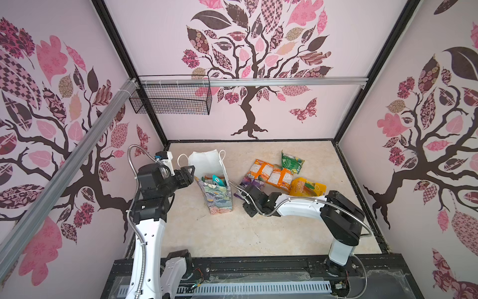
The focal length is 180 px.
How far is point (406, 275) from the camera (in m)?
0.744
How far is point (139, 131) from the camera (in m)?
0.969
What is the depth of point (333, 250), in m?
0.608
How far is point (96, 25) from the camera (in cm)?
69.0
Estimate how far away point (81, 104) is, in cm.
62.4
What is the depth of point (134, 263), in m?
0.407
